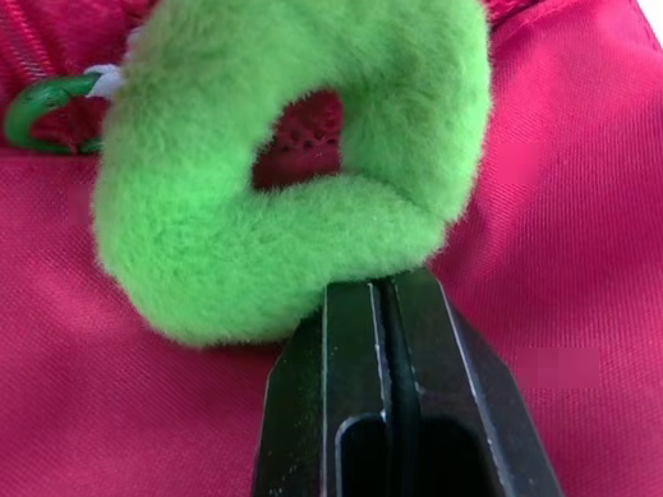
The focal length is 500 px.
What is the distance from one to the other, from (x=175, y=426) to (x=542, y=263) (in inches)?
2.76

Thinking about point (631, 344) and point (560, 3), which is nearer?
point (631, 344)

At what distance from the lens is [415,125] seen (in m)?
0.07

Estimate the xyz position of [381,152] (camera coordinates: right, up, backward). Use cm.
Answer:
(0.8, 1.5, -7.6)

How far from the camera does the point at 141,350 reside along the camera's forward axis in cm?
8.5

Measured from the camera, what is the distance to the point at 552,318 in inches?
3.31

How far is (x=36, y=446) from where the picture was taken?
7.6 cm

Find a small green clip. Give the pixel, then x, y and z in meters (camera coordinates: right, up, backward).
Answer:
(47, 110), at (-0.049, 0.024, -0.083)

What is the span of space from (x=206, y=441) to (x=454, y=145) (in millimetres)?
61

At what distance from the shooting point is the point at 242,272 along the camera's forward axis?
73 mm

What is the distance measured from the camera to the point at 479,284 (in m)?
0.09

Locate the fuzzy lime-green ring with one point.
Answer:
[276,258]

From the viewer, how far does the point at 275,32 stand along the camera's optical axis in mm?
65

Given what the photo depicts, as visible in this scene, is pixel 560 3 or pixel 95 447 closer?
pixel 95 447

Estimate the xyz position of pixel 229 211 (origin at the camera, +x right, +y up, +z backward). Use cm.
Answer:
(-1.5, 0.6, -7.4)

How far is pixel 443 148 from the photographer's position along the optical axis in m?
0.07

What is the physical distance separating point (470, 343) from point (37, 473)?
0.224ft

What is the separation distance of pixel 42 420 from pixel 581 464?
0.08 metres
